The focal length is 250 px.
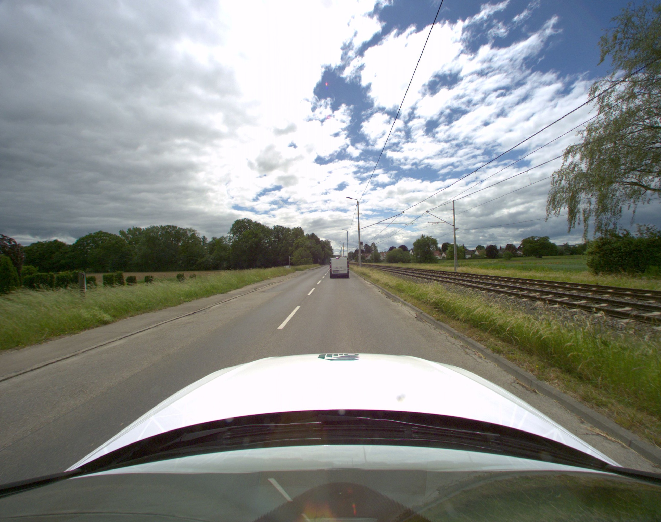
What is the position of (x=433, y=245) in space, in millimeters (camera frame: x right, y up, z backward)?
(29417, 4075, -74182)

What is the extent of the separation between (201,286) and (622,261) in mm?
27848

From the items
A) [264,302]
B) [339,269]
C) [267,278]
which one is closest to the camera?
[264,302]

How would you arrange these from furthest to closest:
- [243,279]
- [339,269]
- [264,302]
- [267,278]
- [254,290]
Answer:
[267,278]
[339,269]
[243,279]
[254,290]
[264,302]

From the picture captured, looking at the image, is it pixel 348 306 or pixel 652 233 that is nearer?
pixel 348 306

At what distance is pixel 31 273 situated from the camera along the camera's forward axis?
1616cm

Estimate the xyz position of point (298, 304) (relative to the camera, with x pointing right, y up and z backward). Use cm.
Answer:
(-133, -163, -910)

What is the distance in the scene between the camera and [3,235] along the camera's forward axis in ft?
55.3

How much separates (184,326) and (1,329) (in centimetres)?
333

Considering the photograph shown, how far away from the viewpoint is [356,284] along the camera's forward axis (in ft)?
55.3

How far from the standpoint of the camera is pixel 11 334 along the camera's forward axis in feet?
17.5

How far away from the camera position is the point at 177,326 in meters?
6.72

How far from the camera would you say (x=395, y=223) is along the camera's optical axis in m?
29.5

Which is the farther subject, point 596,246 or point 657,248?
point 596,246

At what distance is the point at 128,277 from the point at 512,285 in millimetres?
25630

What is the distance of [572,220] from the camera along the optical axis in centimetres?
1844

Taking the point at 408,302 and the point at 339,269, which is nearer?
the point at 408,302

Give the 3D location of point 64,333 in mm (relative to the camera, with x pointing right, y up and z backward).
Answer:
(-6668, -1787, -6097)

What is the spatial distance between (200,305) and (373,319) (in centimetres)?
727

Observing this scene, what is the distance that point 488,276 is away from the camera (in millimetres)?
19745

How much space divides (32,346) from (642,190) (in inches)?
1222

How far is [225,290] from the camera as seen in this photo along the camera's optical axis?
14.7m

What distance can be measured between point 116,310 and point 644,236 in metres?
29.3
